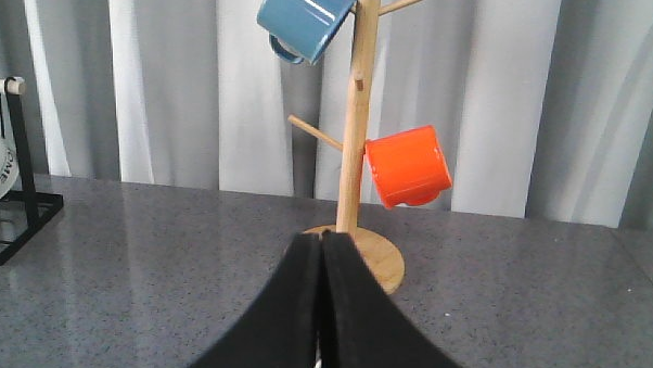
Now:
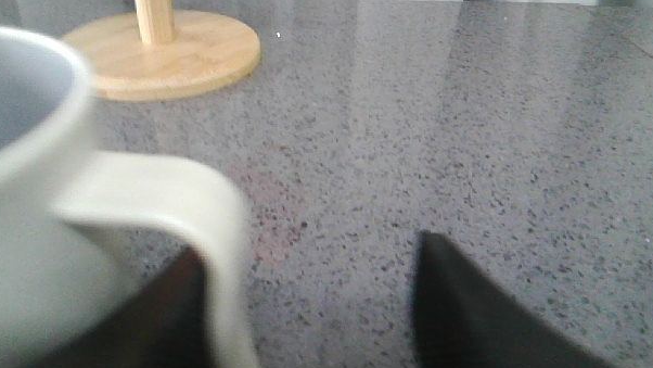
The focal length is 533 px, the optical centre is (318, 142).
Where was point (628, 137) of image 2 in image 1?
[635, 355]
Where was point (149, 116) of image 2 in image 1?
hidden
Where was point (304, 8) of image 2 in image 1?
[417, 218]
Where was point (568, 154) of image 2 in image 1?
[600, 365]
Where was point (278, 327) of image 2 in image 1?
out of view
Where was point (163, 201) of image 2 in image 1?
out of view
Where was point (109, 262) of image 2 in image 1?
moved
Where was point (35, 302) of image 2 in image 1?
out of view
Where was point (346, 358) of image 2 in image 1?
out of view
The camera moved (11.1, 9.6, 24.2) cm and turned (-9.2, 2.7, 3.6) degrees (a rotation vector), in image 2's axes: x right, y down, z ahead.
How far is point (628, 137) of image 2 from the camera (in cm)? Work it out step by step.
In image 1: (635, 355)
Lens distortion: small
Without the rotation = (635, 355) rotated by (9.2, -2.7, -3.6) degrees = (598, 239)
Parallax in y = 239 - 137 = 102 px
Pixels from centre = 239 - 142 = 97 px
Depth = (focal length * move down - pixels from centre * move ahead) / parallax = (533 * 9.6 - 97 * 24.2) / 102 = (5116.8 - 2347.4) / 102 = 2769.4 / 102 = 27.2 cm
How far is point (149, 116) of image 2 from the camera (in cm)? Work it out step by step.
In image 1: hidden, so can't triangulate
Depth by eye ≈ 28.9 cm
